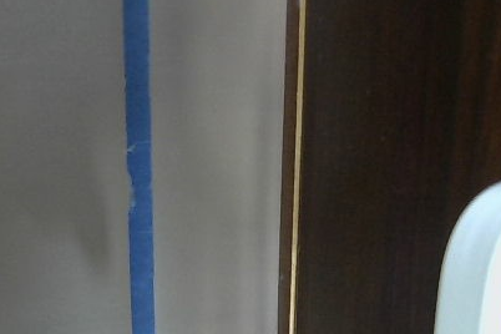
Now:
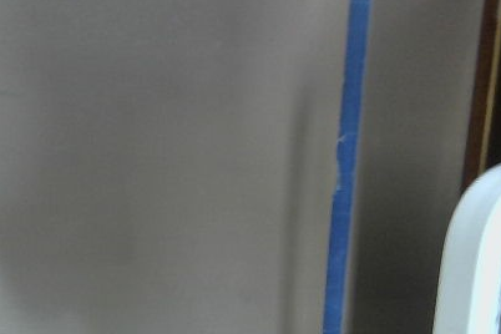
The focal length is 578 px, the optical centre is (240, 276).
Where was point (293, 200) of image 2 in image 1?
[79, 221]
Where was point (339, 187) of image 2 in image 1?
[134, 203]
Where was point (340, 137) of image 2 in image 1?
[129, 147]
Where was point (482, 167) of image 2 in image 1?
[297, 173]
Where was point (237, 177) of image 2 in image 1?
[3, 199]
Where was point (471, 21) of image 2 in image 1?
[274, 10]
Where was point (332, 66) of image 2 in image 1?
[109, 66]
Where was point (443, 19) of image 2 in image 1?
[240, 8]
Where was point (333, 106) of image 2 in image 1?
[116, 111]
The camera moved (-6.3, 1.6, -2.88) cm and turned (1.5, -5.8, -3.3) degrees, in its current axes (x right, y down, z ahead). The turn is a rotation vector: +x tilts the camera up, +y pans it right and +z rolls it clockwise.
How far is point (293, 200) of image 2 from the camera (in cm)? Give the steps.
Match in image 1: (79, 221)
Lens distortion: small
With the camera's turn undone = (79, 221) rotated by (-1.5, 5.8, 3.3) degrees = (144, 230)
Shift in x = 144 - 293 = -149 px
Pixels from centre = 144 - 240 = -96 px
Depth = (focal length * move right - pixels from centre * move ahead) / shift = (578 * (-6.3) - (-96) * (-2.88)) / (-149) = (-3641.4 - 276.48) / (-149) = -3917.88 / (-149) = 26.3 cm
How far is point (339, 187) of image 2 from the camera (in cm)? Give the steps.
Match in image 1: (134, 203)
Lens distortion: small
With the camera's turn undone = (134, 203) rotated by (-1.5, 5.8, 3.3) degrees = (198, 215)
Shift in x = 198 - 339 = -141 px
Pixels from centre = 198 - 240 = -42 px
Depth = (focal length * move right - pixels from centre * move ahead) / shift = (578 * (-6.3) - (-42) * (-2.88)) / (-141) = (-3641.4 - 120.96) / (-141) = -3762.36 / (-141) = 26.7 cm
